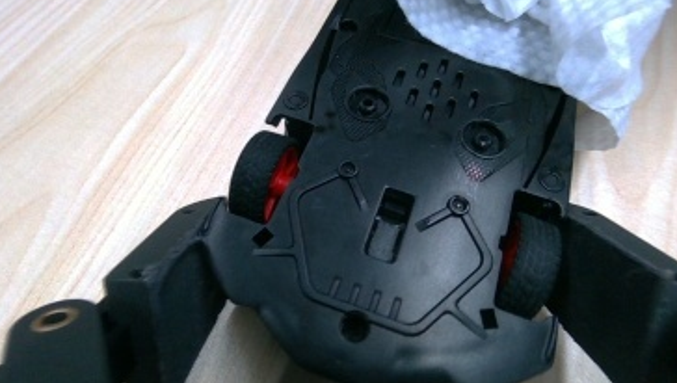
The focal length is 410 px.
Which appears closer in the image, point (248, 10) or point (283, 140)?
point (283, 140)

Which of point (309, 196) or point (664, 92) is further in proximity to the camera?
point (664, 92)

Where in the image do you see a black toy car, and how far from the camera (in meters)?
(398,201), 0.078 meters

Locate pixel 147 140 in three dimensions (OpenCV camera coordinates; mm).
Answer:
(-64, -17, 137)

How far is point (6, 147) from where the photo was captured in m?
0.139

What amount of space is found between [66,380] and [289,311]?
0.032 metres

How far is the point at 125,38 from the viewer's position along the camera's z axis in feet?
0.540

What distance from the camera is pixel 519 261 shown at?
0.072 m

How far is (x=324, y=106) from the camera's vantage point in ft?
0.275

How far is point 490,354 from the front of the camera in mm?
66

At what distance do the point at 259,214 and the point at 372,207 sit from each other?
0.076 feet

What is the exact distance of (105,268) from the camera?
114 mm

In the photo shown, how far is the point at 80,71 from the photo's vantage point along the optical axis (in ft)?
0.513

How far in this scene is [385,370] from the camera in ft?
0.213

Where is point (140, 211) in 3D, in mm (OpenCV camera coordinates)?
(-60, 6, 123)

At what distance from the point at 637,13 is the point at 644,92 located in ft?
0.207

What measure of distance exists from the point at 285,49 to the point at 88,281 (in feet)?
0.337

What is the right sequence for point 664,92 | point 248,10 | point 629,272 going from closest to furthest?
point 629,272 → point 664,92 → point 248,10
